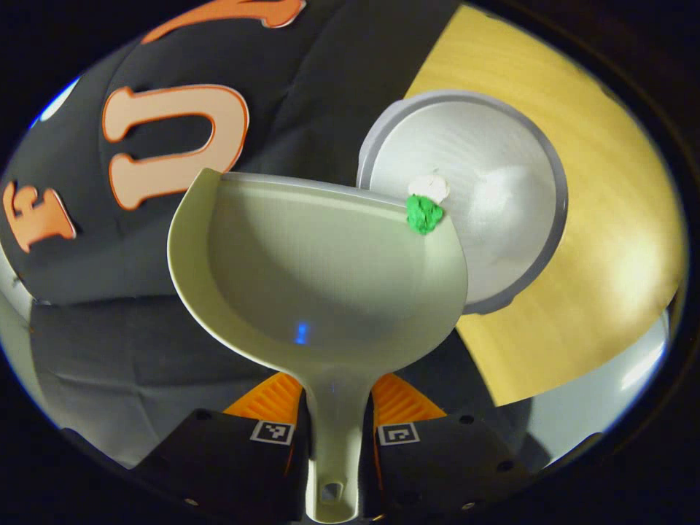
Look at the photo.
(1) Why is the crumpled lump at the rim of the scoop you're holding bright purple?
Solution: It isn't purple; the crumpled lump at the rim is green.
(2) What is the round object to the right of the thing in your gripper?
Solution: A grey-rimmed round lid or dish
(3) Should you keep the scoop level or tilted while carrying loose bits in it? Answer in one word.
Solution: Level
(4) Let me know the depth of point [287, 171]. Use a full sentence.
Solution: The range from the camera to point [287, 171] is 21.1 cm.
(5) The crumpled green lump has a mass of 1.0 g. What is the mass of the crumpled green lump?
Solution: 1.0 g
